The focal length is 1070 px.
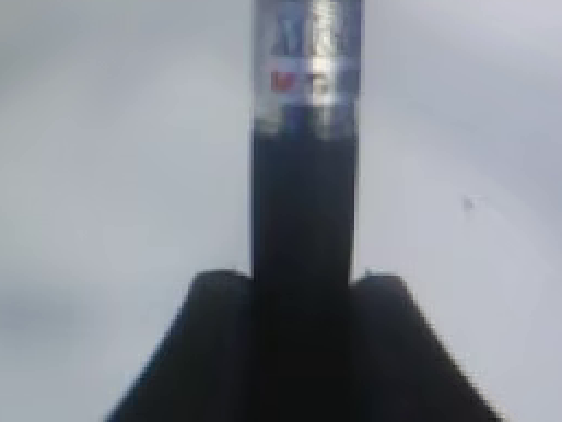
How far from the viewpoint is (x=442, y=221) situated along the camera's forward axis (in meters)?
0.431

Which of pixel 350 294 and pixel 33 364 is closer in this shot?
pixel 350 294

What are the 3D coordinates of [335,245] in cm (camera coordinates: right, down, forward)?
(0.5, 0.3, 10.8)

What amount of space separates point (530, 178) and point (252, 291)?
0.355m

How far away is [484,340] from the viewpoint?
16.67 inches

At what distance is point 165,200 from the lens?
398 mm

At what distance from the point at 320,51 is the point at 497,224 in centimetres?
34.8

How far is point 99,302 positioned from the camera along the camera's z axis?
0.381 m

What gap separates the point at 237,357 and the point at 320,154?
21 millimetres

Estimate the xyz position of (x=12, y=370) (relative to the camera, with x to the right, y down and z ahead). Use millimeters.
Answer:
(-89, 52, 367)

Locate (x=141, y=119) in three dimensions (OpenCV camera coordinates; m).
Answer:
(-0.053, -0.034, 0.402)

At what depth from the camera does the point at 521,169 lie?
449 mm

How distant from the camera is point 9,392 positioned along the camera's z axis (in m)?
0.365

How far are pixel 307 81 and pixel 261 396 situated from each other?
3.3 cm

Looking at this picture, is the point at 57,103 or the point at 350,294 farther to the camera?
the point at 57,103

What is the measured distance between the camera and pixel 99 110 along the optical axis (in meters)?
0.398

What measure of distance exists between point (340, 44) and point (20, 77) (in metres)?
0.309

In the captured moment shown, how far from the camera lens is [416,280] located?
1.380 ft

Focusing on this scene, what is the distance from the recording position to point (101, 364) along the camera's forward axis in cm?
37.7

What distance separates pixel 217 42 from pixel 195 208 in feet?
0.225
